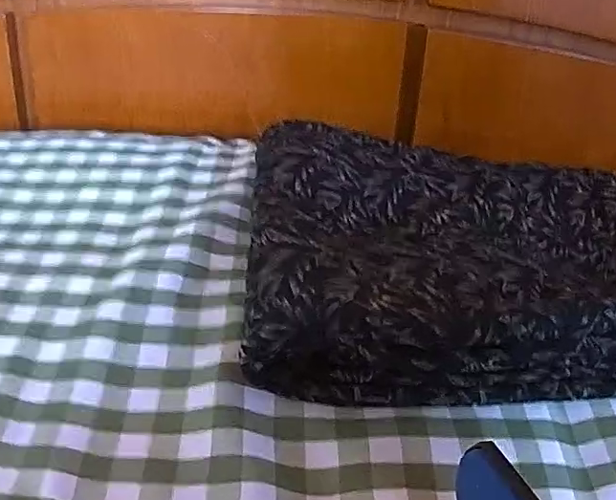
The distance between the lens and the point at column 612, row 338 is twenty-eight centimetres.
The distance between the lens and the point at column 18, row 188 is forty-five centimetres.
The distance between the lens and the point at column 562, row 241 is thirty-eight centimetres.
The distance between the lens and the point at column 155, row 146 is fifty-two centimetres.
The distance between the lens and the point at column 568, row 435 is twenty-eight centimetres.
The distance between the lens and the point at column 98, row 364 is twenty-nine centimetres.
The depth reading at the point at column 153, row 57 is fifty-five centimetres.
